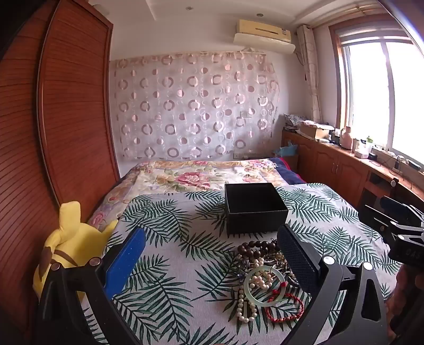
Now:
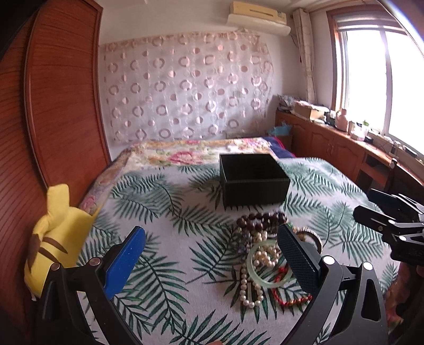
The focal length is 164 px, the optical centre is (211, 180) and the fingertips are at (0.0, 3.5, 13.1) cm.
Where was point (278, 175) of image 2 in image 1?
[277, 206]
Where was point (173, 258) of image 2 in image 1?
[180, 279]
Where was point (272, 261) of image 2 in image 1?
[266, 284]
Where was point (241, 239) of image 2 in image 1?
[241, 265]
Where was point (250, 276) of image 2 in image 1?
[246, 296]
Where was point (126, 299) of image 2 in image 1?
[138, 312]
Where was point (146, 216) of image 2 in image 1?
[156, 240]
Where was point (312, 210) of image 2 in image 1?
[308, 237]
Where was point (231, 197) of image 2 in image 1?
[234, 226]
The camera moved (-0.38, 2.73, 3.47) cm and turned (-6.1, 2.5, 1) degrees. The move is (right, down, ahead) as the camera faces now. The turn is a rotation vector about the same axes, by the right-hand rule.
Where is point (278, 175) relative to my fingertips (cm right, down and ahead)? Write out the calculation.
In image 1: (277, 206)
Lens distortion: too large to triangulate
Depth ≈ 33.7 cm
Right of the camera ≈ 14.7 cm
Down from the camera ≈ -1.2 cm
Offset = (right, down, depth) − fingertips = (14.7, -1.2, 33.7) − (0.0, 3.5, 13.1) = (14.7, -4.7, 20.6) cm
Between the fingers? no
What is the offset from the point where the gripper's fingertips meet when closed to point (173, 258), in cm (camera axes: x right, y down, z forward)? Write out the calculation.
In image 1: (180, 279)
Lens distortion: too large to triangulate
Depth ≈ 21.8 cm
Right of the camera ≈ -5.7 cm
Down from the camera ≈ 11.6 cm
Offset = (right, down, depth) − fingertips = (-5.7, 11.6, 21.8) − (0.0, 3.5, 13.1) = (-5.7, 8.1, 8.7) cm
Between the fingers? no
